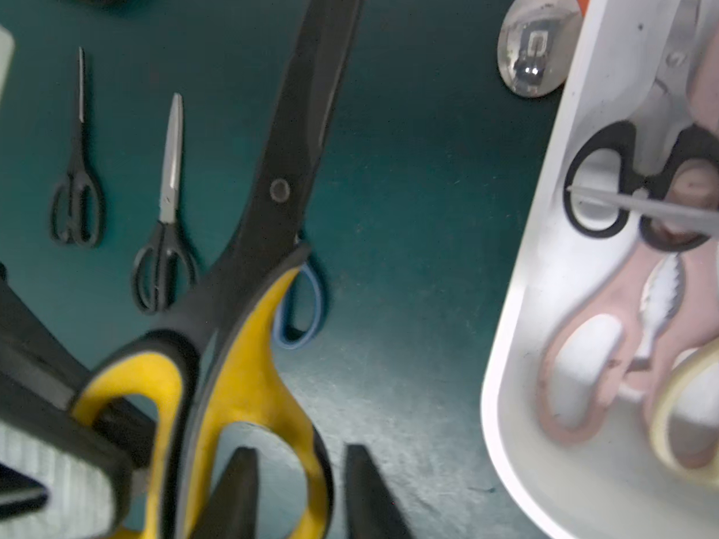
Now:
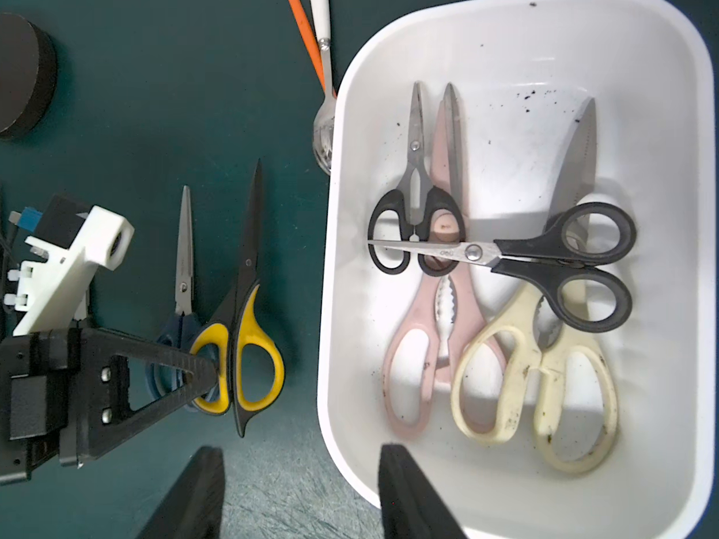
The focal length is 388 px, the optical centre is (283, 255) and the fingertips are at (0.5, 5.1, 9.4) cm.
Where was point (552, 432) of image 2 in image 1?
out of view
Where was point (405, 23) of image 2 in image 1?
out of view
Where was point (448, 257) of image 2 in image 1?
[693, 228]
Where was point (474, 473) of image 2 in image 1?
[656, 509]
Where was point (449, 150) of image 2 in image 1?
out of view
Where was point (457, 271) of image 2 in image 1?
[699, 250]
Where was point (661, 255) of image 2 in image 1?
out of view
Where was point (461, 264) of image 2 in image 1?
[710, 242]
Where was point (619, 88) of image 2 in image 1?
out of view
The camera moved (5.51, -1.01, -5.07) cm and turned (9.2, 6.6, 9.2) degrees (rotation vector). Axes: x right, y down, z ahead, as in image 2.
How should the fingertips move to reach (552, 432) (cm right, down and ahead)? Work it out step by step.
Match in image 1: out of view, so can't triangulate
Depth by eye ≈ 21.7 cm
Right of the camera ≈ 15.0 cm
Down from the camera ≈ 9.3 cm
Offset = (right, down, depth) − fingertips = (15.0, 9.3, 21.7) − (0.5, 5.1, 9.4) = (14.5, 4.2, 12.3) cm
If I closed now, would that point be between the fingertips? no
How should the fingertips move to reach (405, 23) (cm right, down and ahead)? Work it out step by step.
Match in image 1: out of view, so can't triangulate
Depth by eye ≈ 21.7 cm
Right of the camera ≈ 6.8 cm
Down from the camera ≈ -12.1 cm
Offset = (right, down, depth) − fingertips = (6.8, -12.1, 21.7) − (0.5, 5.1, 9.4) = (6.3, -17.2, 12.3) cm
If I closed now, would that point be between the fingertips? no
